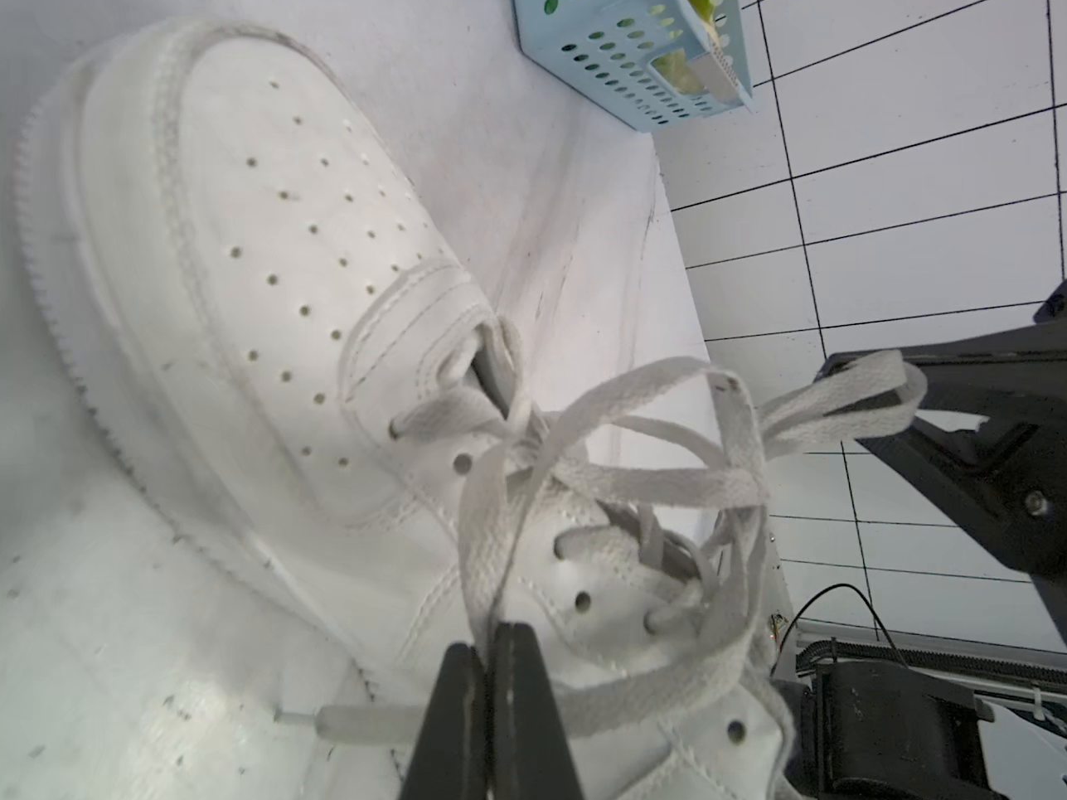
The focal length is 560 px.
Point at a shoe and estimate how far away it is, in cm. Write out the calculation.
Location: (295, 362)
Opposite edges: (23, 239), (761, 622)
Apparent size = √((761 - 23)² + (622 - 239)²) = 831 px
Actual size ≈ 15.8 cm
Depth = focal length · actual size / apparent size = 560 · 15.8 / 831 = 10.6 cm
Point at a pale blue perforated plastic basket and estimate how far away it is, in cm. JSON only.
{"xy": [605, 14], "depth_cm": 26.2}
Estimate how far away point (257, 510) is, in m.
0.11
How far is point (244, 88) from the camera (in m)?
0.10
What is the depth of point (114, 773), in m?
0.12
